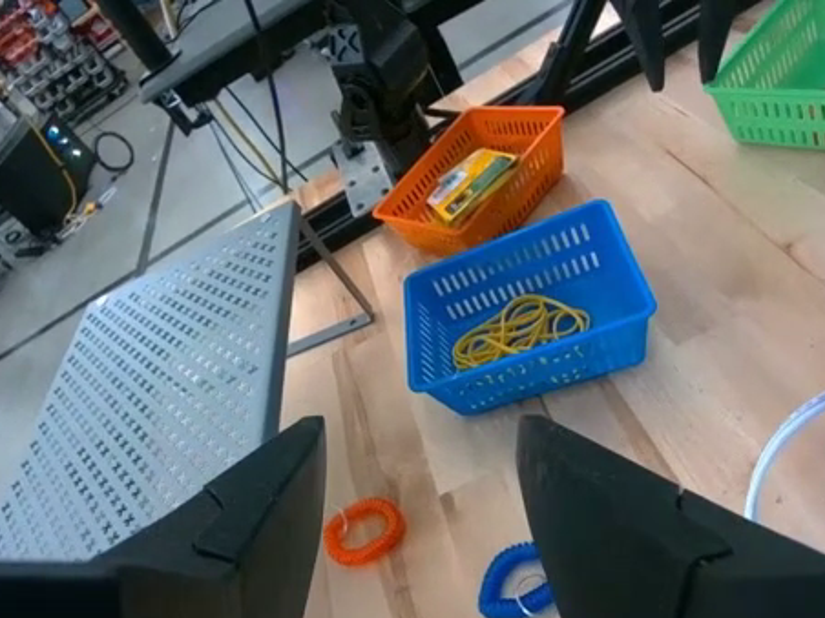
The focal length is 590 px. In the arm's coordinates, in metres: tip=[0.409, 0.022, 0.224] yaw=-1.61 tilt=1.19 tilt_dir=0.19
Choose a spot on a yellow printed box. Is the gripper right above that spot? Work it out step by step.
Yellow printed box: pixel (468, 177)
Spot straight below the gripper: below the image
Gap right in the image ≈ -0.025 m
Gap up in the image ≈ 0.389 m
Image right, in the arm's axes = (cos(yaw), sin(yaw)) = (cos(-1.61), sin(-1.61)) = (-0.039, -0.999)
Image up, in the arm's axes = (-sin(yaw), cos(yaw)) = (0.999, -0.039)
Move = gap right × image right + gap up × image up = -0.025 × (-0.039, -0.999) + 0.389 × (0.999, -0.039) = (0.390, 0.010) m
Goal = tip + move = (0.409, 0.022) + (0.390, 0.010) = (0.799, 0.032) m
Distance to move = √(0.390² + 0.010²) = 0.390 m
Lined up (within 0.02 m)? 0.390 ≥ 0.02, so no
